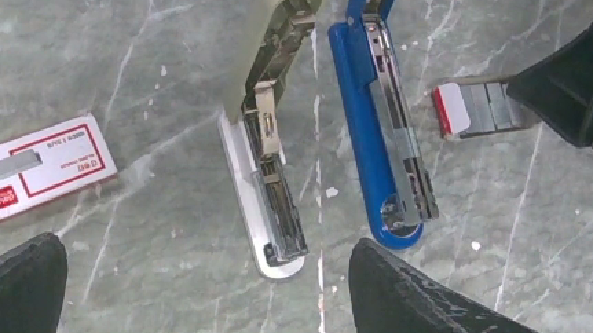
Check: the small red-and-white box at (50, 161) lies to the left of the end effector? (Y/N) Y
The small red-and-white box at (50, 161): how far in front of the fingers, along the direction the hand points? 12.3 centimeters
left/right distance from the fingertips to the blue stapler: 10.8 centimeters to the right
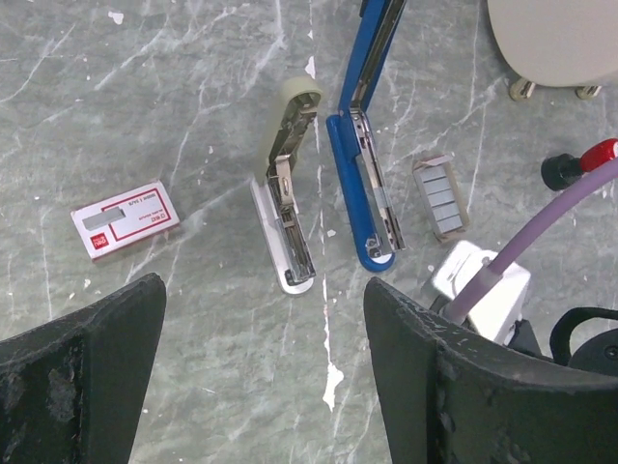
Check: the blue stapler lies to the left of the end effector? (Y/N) N
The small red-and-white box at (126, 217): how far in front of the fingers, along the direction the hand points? 12.1 centimeters
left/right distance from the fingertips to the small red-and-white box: 10.8 centimeters to the left
